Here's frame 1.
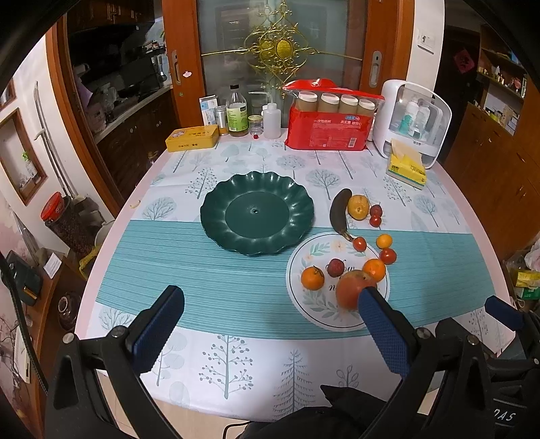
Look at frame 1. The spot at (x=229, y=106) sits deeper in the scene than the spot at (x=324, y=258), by twenty-four centimetres.
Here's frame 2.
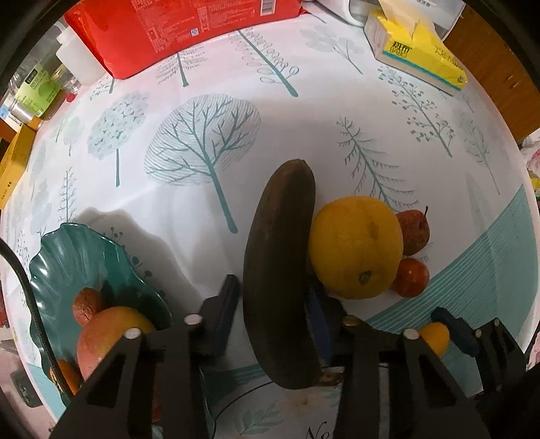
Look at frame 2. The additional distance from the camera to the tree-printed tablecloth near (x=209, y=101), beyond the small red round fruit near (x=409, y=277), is five centimetres.
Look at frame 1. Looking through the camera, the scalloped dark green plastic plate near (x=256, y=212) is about forty-five centimetres away.
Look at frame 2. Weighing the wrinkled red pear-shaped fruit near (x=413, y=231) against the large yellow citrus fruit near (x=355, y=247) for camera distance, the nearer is the large yellow citrus fruit.
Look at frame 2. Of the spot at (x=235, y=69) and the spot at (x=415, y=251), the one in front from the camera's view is the spot at (x=415, y=251).
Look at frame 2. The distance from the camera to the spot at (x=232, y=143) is fourteen centimetres.
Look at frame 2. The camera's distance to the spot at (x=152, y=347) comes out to six centimetres.
